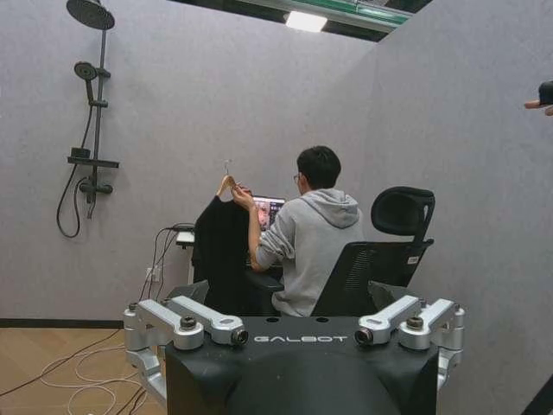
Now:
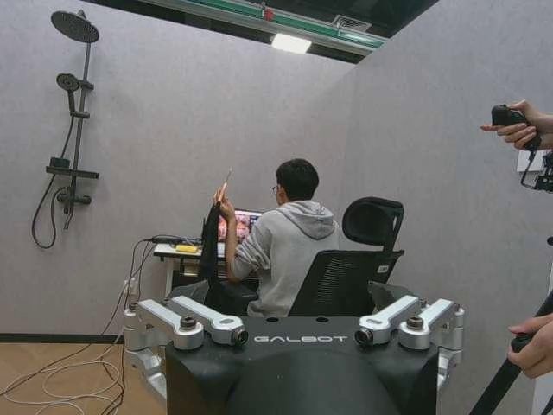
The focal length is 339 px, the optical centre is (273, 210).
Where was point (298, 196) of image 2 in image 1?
[320, 184]
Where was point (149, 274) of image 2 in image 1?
[171, 262]
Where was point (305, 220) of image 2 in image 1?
[329, 209]
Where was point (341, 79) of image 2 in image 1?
[362, 58]
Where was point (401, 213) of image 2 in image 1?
[432, 202]
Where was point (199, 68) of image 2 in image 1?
[215, 52]
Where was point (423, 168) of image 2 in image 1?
[451, 152]
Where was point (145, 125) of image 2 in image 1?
[163, 113]
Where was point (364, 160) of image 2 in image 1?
[386, 143]
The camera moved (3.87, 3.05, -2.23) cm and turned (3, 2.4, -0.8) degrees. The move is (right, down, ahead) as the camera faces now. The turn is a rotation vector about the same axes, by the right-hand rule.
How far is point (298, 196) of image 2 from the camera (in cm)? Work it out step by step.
In image 1: (320, 184)
Lens distortion: small
With the camera's turn undone = (320, 184) rotated by (-3, -2.4, 0.8) degrees = (306, 202)
Parallax in x = 306 − 298 = 8 px, too small to triangulate
Depth ≈ 147.7 cm
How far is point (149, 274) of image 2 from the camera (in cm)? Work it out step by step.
In image 1: (171, 262)
Lens distortion: small
With the camera's turn undone = (171, 262) rotated by (-3, -2.4, 0.8) degrees = (153, 280)
Parallax in y = 280 − 274 = 6 px, too small to triangulate
Depth ≈ 227.3 cm
